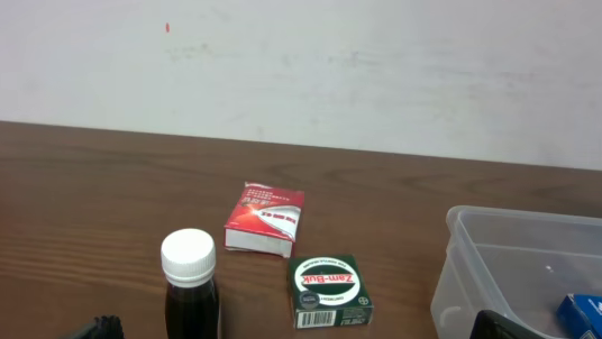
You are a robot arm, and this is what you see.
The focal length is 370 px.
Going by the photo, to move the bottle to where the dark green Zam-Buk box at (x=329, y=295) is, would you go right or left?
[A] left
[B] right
B
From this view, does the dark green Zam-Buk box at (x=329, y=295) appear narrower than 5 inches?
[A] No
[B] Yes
B
